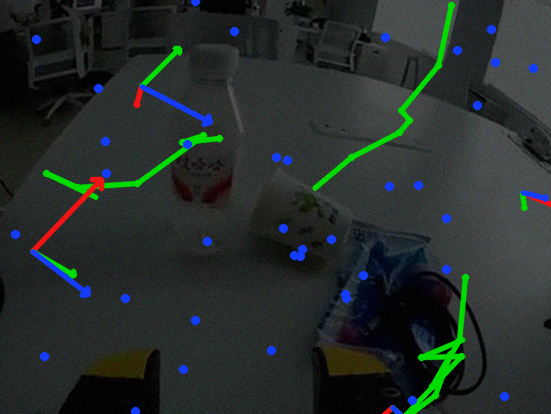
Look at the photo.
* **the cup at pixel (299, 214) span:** 82 mm
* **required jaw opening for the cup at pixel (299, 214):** 56 mm
